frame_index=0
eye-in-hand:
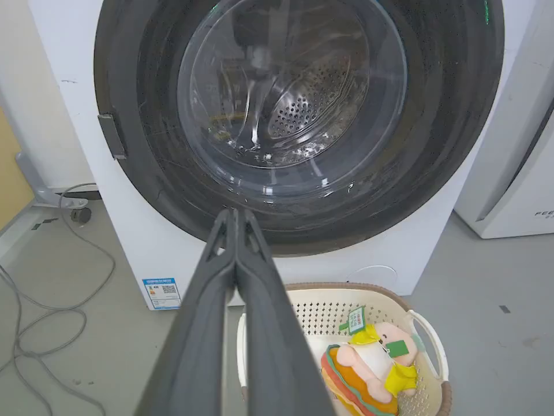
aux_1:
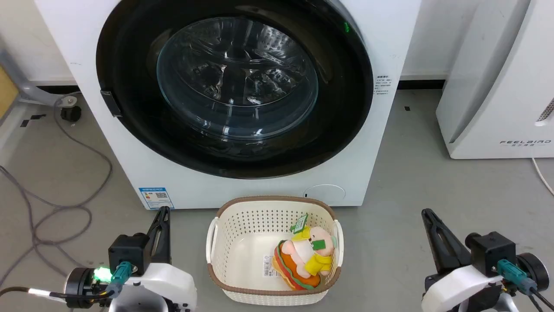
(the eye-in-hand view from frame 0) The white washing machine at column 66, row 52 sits 303 millimeters from the camera.
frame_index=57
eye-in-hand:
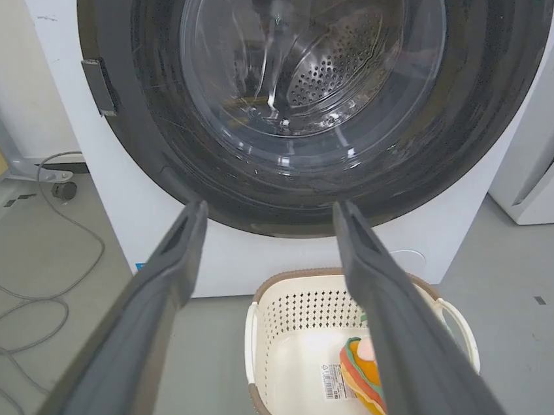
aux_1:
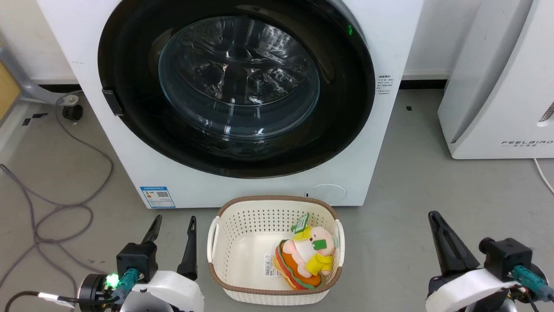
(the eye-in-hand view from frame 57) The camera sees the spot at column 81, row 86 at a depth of 364 millimeters.
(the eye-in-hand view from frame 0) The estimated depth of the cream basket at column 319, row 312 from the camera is 577 millimeters.
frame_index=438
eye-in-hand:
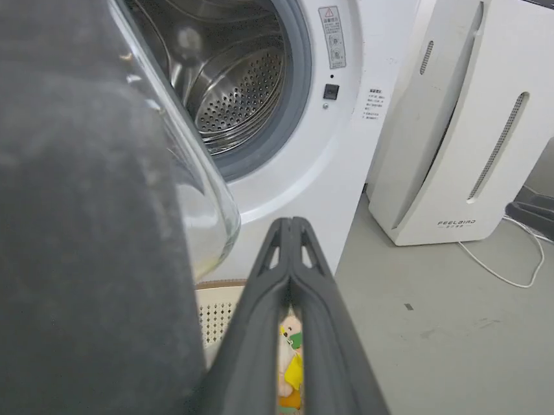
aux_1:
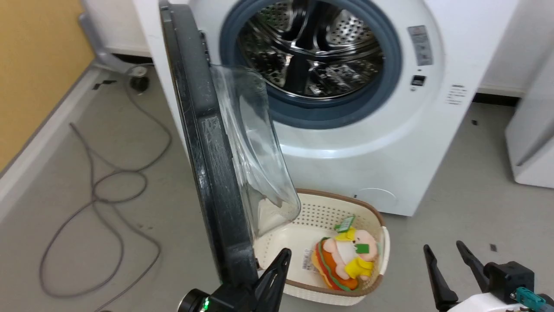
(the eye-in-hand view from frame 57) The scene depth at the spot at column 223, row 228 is 525 millimeters.
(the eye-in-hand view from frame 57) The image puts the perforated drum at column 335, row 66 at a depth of 416 millimeters.
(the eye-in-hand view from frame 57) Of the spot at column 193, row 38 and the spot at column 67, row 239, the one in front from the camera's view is the spot at column 193, row 38.
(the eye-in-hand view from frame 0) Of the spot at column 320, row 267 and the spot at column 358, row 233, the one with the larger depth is the spot at column 320, row 267.
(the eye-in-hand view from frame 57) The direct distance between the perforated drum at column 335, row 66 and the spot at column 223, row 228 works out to 299 millimeters.
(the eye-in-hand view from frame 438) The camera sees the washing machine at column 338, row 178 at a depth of 537 millimeters.
